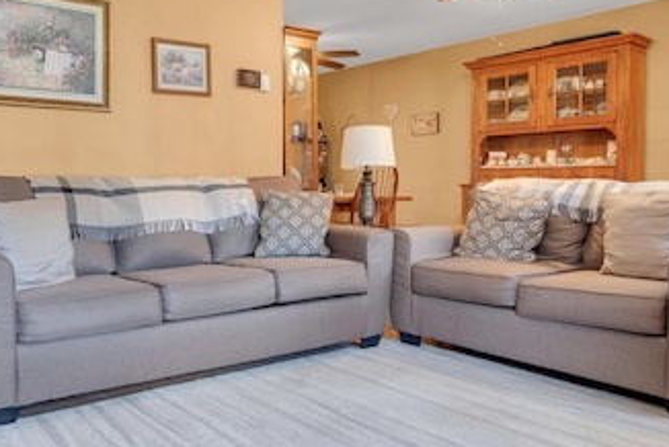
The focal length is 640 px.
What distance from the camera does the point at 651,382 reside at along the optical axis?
103 inches

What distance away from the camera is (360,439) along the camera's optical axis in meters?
2.20

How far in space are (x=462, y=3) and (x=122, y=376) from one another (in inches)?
174

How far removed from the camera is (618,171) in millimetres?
5761

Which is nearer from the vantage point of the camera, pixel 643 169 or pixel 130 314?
pixel 130 314

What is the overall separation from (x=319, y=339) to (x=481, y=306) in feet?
2.59

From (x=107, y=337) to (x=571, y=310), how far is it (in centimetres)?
191

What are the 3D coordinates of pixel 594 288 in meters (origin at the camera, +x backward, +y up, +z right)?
(-2.81, -0.26, 1.05)

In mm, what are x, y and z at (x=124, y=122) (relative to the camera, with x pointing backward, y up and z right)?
(-3541, 589, -1221)

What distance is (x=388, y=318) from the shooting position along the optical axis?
366cm

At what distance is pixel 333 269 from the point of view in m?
3.19

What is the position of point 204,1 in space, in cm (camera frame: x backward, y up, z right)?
(-390, 141, -83)

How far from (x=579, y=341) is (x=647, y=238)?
55 cm

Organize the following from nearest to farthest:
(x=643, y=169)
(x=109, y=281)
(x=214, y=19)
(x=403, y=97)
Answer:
(x=109, y=281) < (x=214, y=19) < (x=643, y=169) < (x=403, y=97)

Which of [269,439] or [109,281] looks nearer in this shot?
[269,439]

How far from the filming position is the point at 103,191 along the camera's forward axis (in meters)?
3.08

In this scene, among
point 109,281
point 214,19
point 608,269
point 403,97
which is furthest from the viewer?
point 403,97

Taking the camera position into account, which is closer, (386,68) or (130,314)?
(130,314)

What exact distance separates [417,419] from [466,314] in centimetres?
93

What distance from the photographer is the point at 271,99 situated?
434 cm

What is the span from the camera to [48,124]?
3.23 metres

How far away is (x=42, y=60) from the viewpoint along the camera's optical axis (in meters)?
3.18

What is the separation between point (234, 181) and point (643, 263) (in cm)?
207
